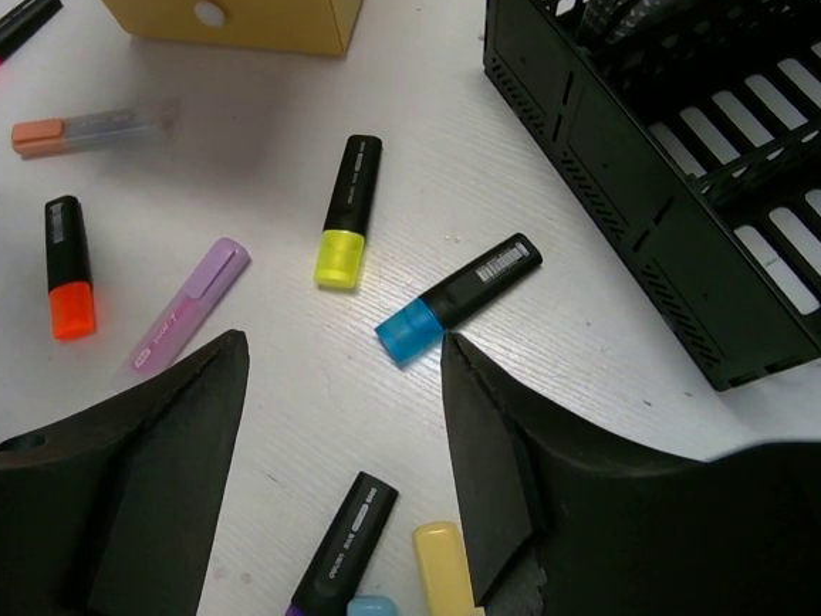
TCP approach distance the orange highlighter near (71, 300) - 134mm
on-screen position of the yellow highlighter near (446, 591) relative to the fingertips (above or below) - below
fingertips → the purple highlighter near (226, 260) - 217mm
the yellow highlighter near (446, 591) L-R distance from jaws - 45mm to the right
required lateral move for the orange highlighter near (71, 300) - left
